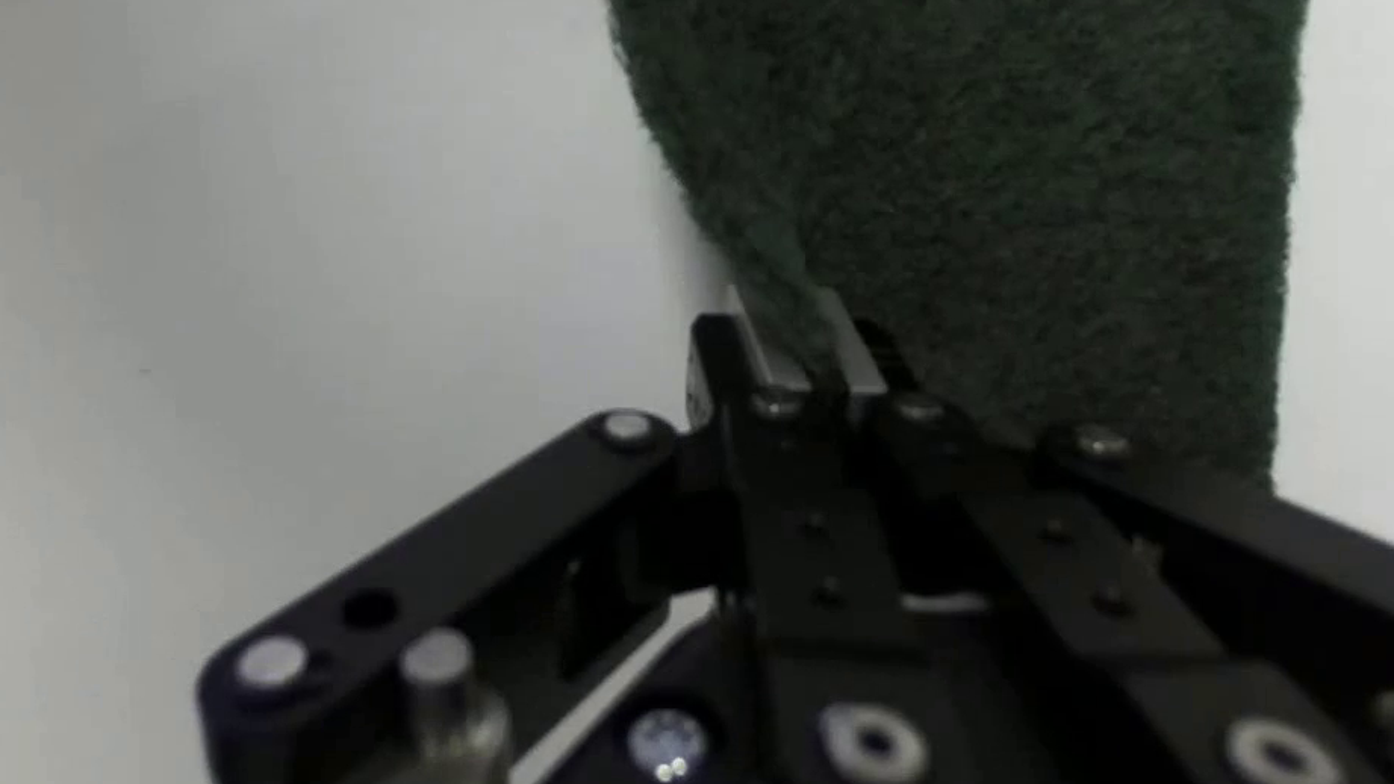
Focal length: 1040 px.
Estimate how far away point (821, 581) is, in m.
0.088
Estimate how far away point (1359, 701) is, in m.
0.094
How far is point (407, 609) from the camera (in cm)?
9.2
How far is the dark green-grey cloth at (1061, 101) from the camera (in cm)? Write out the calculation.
True size ≈ 9.8 cm
Edge pixels: (636, 101), (1299, 101)
Size in the image = 1299 − 636 = 663 px
Depth = focal length × true size ÷ size in the image = 1040 × 9.8 ÷ 663 = 15.4 cm
